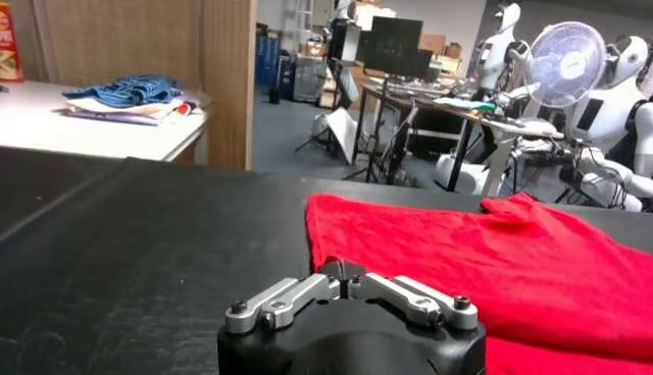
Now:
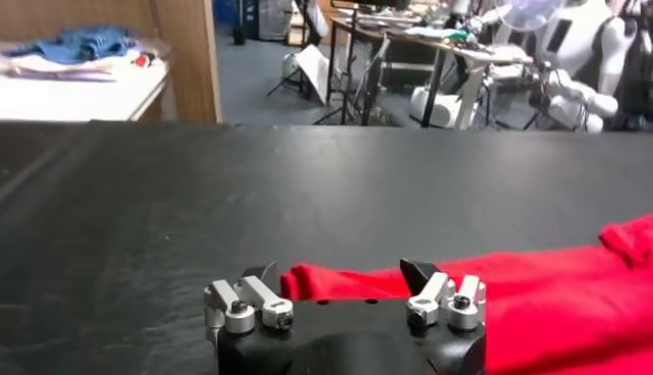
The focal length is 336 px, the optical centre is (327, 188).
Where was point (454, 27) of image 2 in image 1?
[482, 100]
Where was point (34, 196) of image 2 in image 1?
[59, 224]
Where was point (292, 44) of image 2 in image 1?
[323, 106]
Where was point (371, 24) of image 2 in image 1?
[401, 93]
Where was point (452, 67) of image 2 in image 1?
[479, 138]
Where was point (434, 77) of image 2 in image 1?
[460, 146]
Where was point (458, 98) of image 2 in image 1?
[485, 167]
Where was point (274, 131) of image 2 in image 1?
[302, 183]
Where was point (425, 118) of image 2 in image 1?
[451, 185]
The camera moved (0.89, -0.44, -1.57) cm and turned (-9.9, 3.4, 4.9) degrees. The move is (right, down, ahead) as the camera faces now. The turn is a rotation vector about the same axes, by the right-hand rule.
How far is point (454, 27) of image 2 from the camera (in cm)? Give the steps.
Match in image 1: (482, 100)
Lens distortion: small
With the camera's turn undone = (482, 100) rotated by (9.9, -3.4, -4.9) degrees = (457, 25)
Shift in x = 457 - 454 = 3 px, too small to triangulate
Depth ≈ 261.4 cm
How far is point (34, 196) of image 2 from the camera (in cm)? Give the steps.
Match in image 1: (59, 224)
Lens distortion: small
With the camera's turn undone = (59, 224) rotated by (9.9, -3.4, -4.9) degrees = (29, 191)
Shift in x = 29 - 34 = -5 px, too small to triangulate
Depth ≈ 35.9 cm
